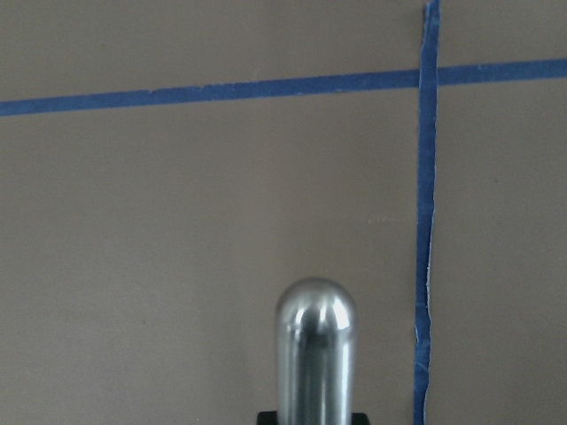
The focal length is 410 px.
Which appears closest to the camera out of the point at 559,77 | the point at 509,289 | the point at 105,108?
the point at 559,77

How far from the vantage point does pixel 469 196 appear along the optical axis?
236 millimetres

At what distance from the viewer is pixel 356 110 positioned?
0.776 ft

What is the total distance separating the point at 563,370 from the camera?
0.818ft

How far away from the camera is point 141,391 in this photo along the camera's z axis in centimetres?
31.6

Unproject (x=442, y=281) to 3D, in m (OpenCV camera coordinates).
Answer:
(0.097, 0.040, 0.251)

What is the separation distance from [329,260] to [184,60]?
0.152 m

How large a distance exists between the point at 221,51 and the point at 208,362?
210 millimetres

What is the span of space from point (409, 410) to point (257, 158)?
19.5cm

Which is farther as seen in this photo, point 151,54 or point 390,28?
point 151,54

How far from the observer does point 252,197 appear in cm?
26.1

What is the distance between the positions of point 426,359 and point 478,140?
140 millimetres

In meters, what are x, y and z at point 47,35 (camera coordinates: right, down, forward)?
(-0.152, -0.115, 0.263)

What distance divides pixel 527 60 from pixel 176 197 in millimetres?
217

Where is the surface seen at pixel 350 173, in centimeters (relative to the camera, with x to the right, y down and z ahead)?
(4.0, -2.5, 24.6)

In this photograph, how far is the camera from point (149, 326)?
300mm

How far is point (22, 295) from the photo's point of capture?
0.319m

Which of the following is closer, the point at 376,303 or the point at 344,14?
the point at 344,14

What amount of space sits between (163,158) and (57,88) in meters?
0.085

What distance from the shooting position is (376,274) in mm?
258

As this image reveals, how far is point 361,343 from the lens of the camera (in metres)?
0.271

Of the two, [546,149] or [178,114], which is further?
[178,114]

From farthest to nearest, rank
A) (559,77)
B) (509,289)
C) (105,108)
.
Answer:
1. (105,108)
2. (509,289)
3. (559,77)
